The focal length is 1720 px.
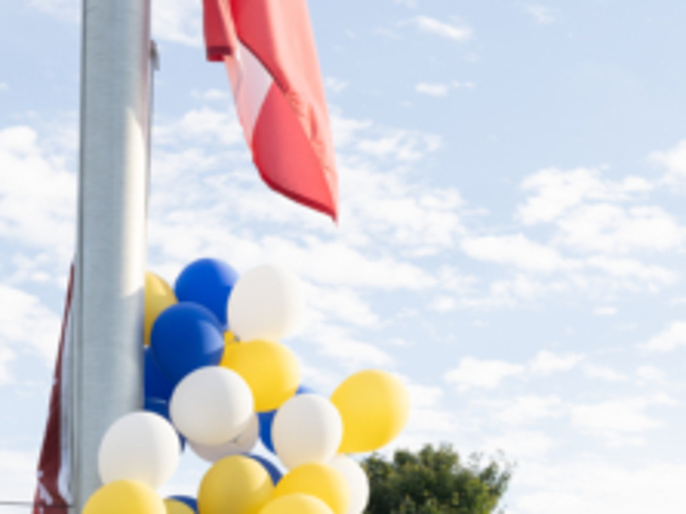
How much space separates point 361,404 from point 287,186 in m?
1.01

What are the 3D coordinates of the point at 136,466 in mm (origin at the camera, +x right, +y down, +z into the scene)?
(-772, 781, 6373)

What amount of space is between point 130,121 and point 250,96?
2.44 ft

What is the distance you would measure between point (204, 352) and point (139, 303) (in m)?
0.44

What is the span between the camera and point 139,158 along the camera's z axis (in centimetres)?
690

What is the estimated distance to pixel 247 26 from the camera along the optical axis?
7.44m

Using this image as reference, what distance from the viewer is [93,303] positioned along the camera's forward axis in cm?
670

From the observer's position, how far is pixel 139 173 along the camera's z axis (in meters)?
6.88

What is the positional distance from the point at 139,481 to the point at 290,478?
2.92 feet

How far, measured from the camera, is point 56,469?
713 cm

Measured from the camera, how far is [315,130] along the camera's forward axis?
754 centimetres

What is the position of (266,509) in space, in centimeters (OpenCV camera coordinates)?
(-30, 98, 664)

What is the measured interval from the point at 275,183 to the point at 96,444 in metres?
1.48

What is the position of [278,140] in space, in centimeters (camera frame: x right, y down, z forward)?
(-28, -50, 744)

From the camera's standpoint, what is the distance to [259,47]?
24.3ft

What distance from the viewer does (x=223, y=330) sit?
292 inches

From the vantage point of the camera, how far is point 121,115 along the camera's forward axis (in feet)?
22.5
